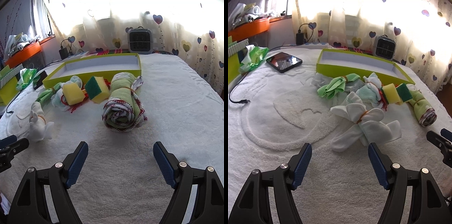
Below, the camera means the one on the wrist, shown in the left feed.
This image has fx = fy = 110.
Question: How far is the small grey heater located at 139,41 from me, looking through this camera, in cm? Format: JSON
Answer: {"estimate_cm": 39.0}

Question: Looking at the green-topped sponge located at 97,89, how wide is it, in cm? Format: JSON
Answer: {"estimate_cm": 3.6}

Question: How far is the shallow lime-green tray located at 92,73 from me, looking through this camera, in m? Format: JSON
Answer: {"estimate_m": 0.218}

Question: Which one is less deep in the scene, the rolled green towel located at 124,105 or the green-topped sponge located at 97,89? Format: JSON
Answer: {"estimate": "rolled green towel"}

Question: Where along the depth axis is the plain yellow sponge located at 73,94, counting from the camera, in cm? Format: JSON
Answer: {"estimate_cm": 17.1}

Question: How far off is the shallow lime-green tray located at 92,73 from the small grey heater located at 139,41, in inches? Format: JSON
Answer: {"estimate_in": 13.1}

